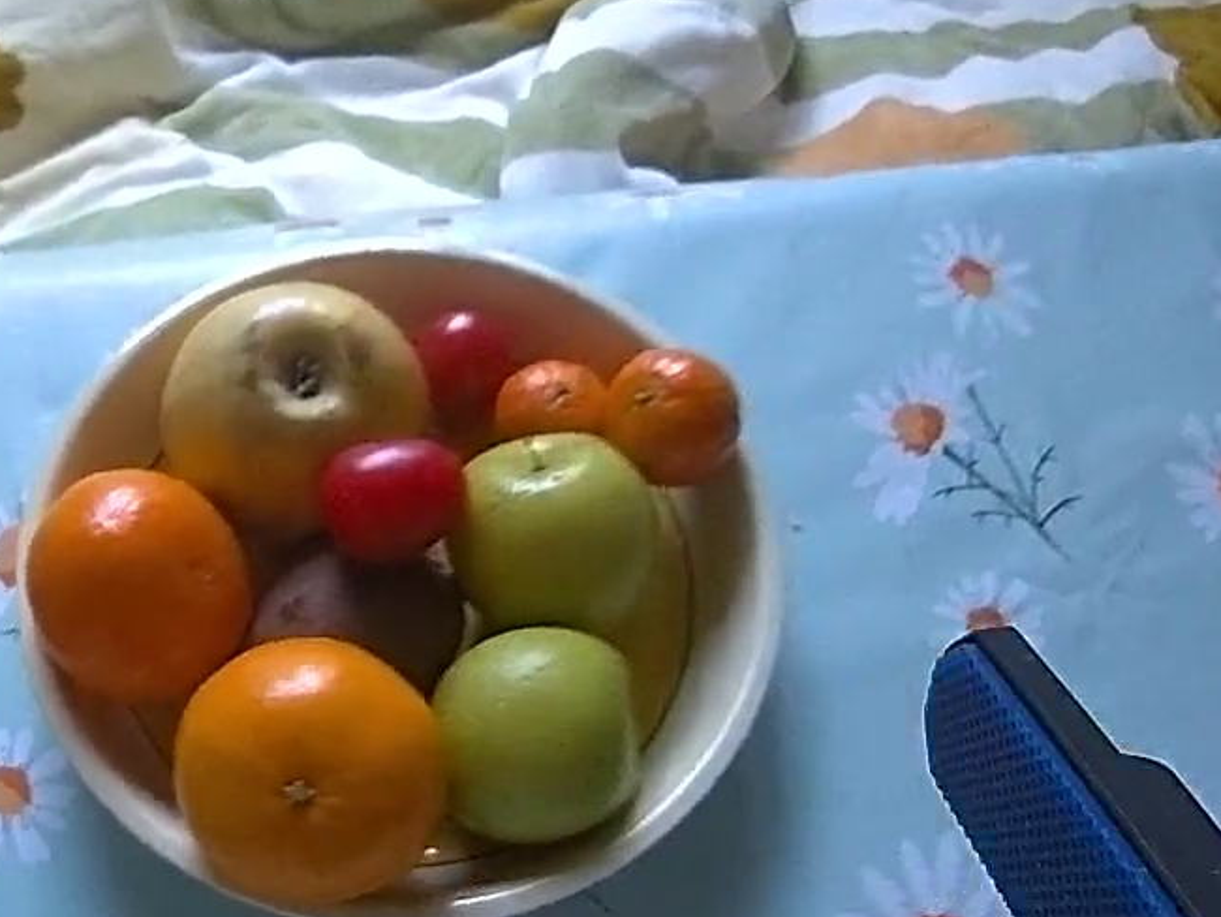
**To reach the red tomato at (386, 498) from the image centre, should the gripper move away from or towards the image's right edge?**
away from

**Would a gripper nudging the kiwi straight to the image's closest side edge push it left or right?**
left

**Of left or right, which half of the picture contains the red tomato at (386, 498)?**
left

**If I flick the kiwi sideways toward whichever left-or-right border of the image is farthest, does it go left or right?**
right

